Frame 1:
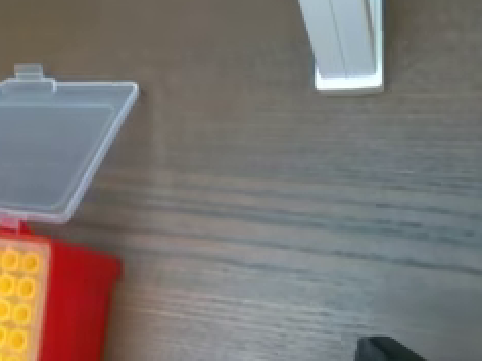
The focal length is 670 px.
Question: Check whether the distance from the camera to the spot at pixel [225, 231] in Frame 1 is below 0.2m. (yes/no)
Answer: no

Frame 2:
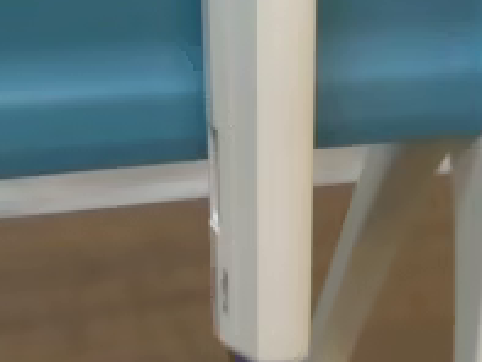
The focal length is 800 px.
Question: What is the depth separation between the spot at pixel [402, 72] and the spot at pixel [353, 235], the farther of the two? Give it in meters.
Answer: about 0.099m

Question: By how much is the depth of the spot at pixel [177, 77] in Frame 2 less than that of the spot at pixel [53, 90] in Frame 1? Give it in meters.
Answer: 0.111m

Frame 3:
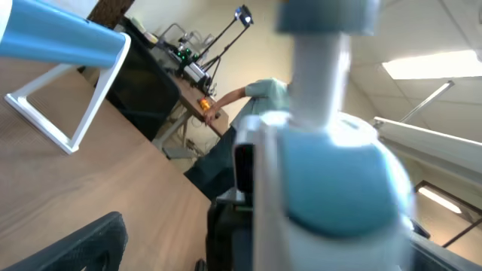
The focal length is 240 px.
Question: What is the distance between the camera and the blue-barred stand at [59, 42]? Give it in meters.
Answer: about 0.337m

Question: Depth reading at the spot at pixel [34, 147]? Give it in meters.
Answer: about 0.487m

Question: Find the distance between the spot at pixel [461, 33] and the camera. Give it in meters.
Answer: about 2.427m

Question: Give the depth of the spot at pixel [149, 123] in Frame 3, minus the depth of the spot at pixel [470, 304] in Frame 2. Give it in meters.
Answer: 0.811m

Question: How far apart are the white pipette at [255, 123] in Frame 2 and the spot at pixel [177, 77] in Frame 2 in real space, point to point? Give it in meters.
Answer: about 0.027m

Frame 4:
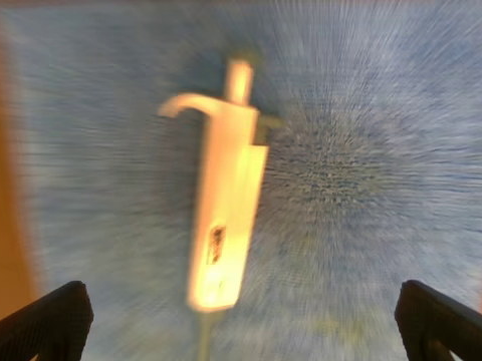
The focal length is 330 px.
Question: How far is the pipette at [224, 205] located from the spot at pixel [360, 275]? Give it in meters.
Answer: about 0.098m

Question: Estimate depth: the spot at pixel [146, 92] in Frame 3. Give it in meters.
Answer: about 1.058m

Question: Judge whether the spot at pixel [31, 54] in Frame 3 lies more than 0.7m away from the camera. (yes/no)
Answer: no

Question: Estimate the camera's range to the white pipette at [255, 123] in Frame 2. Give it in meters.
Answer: about 0.192m

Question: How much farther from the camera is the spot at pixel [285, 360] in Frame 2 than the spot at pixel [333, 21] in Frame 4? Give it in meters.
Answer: 0.032m

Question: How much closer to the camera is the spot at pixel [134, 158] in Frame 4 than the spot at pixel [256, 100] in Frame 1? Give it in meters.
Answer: 0.091m

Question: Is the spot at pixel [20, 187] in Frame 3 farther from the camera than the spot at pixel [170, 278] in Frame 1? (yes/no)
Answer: yes

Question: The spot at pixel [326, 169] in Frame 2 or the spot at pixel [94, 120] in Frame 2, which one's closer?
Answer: the spot at pixel [94, 120] in Frame 2

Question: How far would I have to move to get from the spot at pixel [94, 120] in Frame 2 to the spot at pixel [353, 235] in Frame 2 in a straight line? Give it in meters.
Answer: about 0.146m

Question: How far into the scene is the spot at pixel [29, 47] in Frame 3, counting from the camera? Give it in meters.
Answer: about 0.293m

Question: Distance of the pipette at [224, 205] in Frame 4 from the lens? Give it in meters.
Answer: about 0.186m

